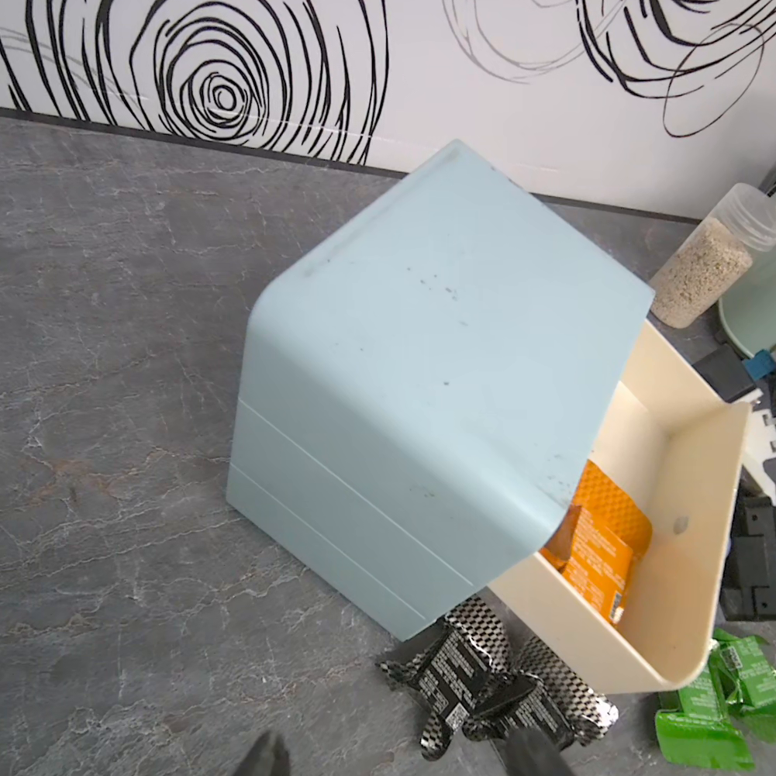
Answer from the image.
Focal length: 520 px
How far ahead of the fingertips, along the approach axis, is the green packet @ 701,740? I'd say 6.3 inches.
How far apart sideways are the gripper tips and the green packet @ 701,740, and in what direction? Looks like 7.7 inches to the right.
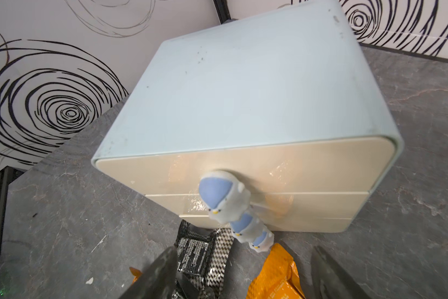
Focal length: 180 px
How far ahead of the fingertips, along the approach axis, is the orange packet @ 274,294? I'd say 1.4 inches.
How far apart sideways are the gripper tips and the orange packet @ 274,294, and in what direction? Looks like 1.1 inches to the right.
